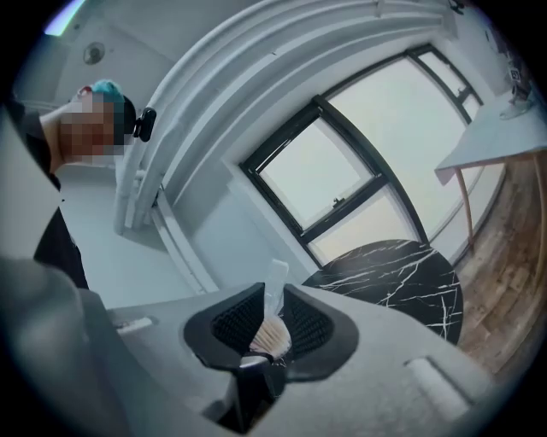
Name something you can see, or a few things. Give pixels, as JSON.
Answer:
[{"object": "thin clear lid", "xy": [275, 289]}]

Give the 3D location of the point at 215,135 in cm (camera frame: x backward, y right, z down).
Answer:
(-88.7, -47.4, -68.6)

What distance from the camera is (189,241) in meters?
1.118

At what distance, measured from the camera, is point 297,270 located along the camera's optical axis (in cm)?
83.5

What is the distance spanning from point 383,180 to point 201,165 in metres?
1.513

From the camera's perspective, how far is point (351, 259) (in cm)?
64.4

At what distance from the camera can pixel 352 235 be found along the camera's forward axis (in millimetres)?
1017

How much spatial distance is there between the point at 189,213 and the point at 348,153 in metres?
1.517

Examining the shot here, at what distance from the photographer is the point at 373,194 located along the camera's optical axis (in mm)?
881

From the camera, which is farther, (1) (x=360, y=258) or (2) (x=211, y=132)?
(2) (x=211, y=132)

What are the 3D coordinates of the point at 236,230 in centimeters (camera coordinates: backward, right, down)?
(-93.4, -28.1, 8.5)

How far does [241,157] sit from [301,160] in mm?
528

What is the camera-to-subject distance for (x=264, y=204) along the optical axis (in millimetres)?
999

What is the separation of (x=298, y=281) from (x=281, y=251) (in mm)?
249

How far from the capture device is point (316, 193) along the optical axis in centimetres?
107.4

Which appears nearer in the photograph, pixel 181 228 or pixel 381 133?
pixel 381 133

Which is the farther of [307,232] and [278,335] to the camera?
[307,232]

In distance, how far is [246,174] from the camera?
3.649 feet
